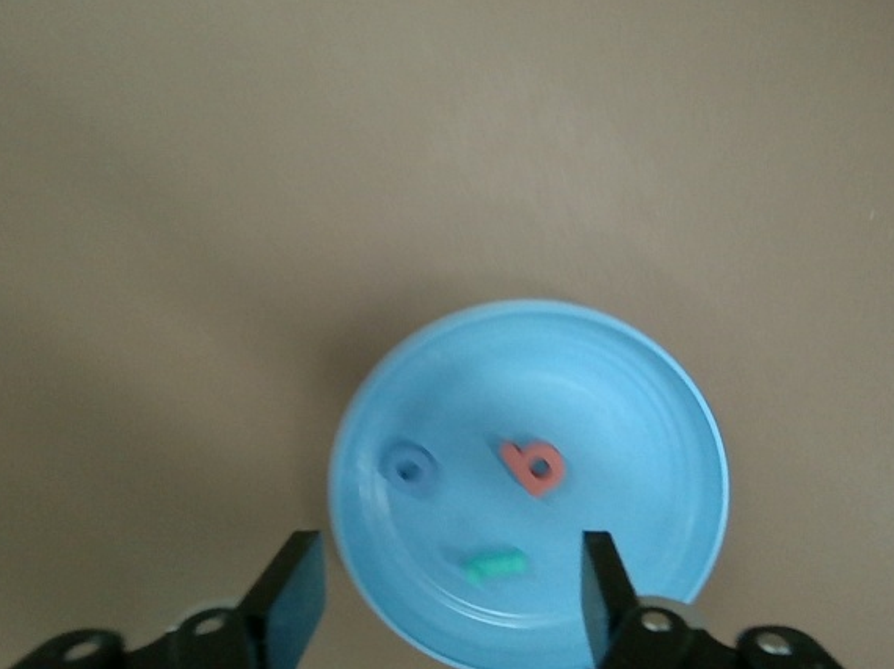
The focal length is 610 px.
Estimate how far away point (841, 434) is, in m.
0.325
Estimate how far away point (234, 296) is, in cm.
31.8
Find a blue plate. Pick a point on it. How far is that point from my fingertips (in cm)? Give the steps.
Where the fingertips would meet: pixel (451, 556), depth ≈ 16.4 cm
Blue plate: pixel (458, 524), depth ≈ 32.6 cm
Forward = object depth - fingertip depth = 32.6 - 16.4 = 16.2 cm
Right of the fingertips ≈ -0.6 cm
Down from the fingertips ≈ 4.4 cm
Straight-line distance = √(forward² + right² + down²) = √(16.2² + (-0.6)² + 4.4²) = 16.8 cm
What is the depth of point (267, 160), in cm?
31.0
